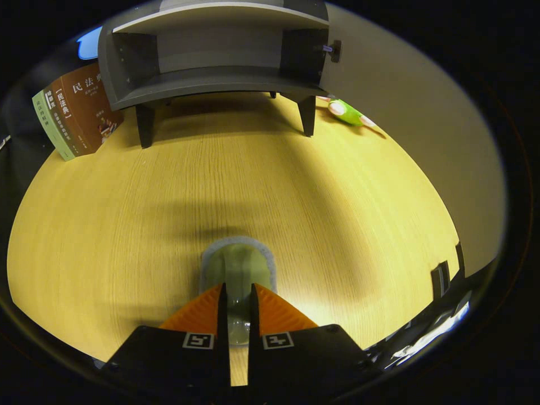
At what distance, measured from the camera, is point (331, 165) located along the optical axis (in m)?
0.307

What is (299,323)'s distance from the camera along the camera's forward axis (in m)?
0.082

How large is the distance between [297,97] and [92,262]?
466mm

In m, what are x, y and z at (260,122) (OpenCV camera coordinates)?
(-0.014, -0.196, 0.361)

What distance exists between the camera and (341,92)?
0.220 meters

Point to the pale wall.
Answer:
(416, 124)

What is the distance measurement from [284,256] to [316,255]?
4.0 centimetres

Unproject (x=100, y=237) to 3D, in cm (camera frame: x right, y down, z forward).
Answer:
(-23.3, 5.5, 17.3)

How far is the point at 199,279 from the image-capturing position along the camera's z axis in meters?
0.173

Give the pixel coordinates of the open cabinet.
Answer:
(214, 53)

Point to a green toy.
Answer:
(347, 113)

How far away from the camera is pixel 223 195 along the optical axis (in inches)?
9.55

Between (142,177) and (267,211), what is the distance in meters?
0.209

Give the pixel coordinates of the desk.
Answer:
(112, 225)

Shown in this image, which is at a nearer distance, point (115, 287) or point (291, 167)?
point (115, 287)

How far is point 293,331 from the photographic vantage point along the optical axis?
7.0 cm

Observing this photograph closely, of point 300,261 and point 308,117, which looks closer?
point 300,261

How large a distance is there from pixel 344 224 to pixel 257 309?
18.4 cm

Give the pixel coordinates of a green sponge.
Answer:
(239, 266)

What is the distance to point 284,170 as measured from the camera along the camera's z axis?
283 mm

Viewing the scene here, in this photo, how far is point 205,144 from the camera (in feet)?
0.986

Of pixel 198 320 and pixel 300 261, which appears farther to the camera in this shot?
pixel 300 261
